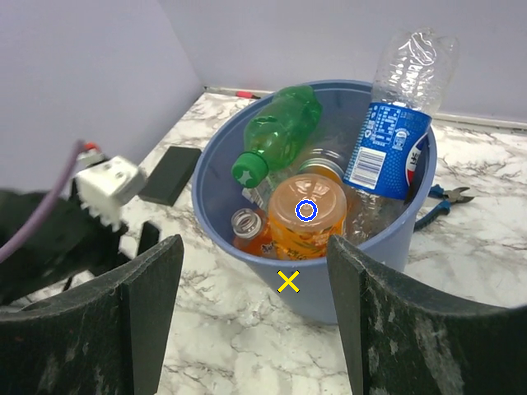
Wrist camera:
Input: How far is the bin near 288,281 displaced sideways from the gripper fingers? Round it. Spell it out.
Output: Three centimetres to the right.
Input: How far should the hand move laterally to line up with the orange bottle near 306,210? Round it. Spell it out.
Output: Four centimetres to the right.
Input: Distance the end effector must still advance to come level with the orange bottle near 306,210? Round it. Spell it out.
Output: Seven centimetres.
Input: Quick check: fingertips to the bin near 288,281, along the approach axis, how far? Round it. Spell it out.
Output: Six centimetres.
